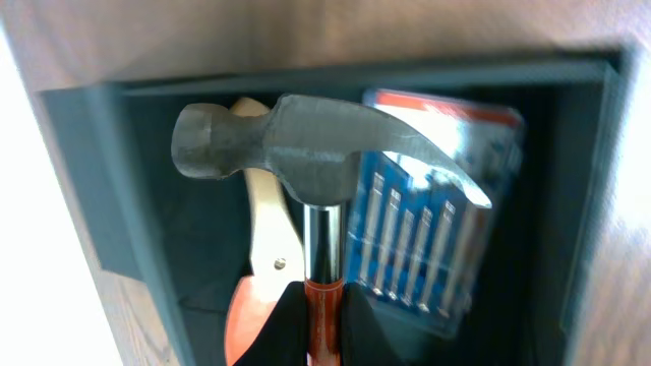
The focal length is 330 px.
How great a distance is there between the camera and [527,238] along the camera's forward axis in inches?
6.51

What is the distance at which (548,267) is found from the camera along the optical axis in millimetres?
166

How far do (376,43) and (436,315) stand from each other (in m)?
0.162

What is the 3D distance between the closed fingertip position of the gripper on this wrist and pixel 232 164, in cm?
4.7

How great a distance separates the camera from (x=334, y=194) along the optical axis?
7.5 centimetres

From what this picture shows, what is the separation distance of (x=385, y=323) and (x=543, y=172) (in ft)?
0.445

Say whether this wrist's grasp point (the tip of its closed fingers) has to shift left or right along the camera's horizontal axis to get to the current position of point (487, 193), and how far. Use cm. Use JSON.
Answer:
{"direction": "right", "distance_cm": 8.2}

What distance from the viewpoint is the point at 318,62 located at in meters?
0.186

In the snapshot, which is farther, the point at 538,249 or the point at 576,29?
the point at 538,249

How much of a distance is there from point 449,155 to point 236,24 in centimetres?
14.7

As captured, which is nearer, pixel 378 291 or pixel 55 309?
pixel 378 291

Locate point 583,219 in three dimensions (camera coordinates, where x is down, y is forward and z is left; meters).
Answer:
(0.017, 0.153, -0.119)

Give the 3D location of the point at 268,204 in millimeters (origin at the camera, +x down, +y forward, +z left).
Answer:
(13, 205, 37)

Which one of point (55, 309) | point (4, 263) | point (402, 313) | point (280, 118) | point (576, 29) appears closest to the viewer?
point (280, 118)

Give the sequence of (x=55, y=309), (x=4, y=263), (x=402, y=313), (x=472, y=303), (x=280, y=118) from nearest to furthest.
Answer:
(x=280, y=118), (x=472, y=303), (x=402, y=313), (x=4, y=263), (x=55, y=309)

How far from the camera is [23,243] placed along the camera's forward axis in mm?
344

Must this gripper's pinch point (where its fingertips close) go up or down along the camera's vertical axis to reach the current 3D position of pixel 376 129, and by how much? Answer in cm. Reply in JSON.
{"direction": "up", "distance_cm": 4.5}

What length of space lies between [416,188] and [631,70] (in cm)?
10.0

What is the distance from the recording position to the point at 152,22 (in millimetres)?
228

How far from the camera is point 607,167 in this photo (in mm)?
144

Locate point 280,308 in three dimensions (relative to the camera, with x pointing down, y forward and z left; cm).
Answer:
(2.8, 7.5, 1.1)

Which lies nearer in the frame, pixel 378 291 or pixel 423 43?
pixel 423 43

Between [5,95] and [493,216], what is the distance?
0.444m

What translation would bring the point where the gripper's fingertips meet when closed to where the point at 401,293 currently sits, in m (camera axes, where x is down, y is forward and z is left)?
(0.035, 0.112, -0.047)

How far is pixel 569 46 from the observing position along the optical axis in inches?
5.40

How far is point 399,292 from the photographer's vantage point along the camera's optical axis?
0.680ft

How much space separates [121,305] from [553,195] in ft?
1.444
